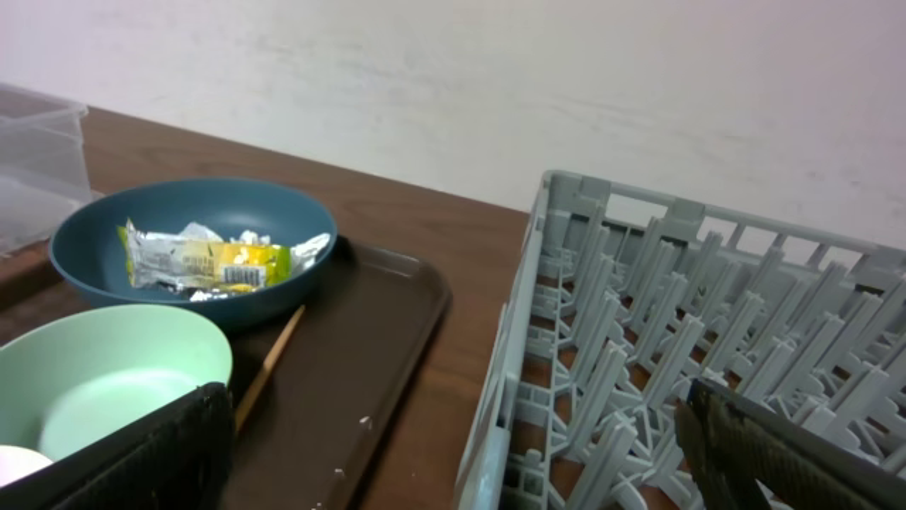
> How far forward of the tool tip is the wooden stick, along the tool axis, in centimeters? Number only.
17.2
> For this image, determine the depth of the large brown serving tray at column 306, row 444. (Unit: centimeters) Number only.
27.3
> Looking at the image, how far left or right of the fingertips is the wooden stick, in centimeters? Number only. Positive means left.
+12.6
> The large brown serving tray — how much sideways and how much up or down to line up, in centimeters? Number only. Count left and up as positive.
(+8.5, -14.6)
